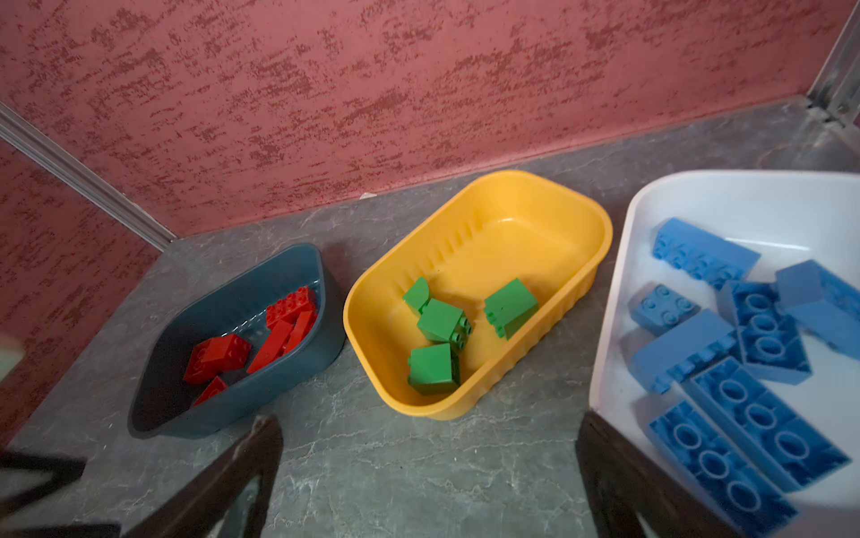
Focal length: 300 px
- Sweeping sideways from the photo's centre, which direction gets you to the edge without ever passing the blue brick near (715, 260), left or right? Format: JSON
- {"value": "left"}
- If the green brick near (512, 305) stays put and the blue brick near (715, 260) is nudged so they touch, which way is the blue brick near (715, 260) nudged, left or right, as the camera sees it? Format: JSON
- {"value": "left"}
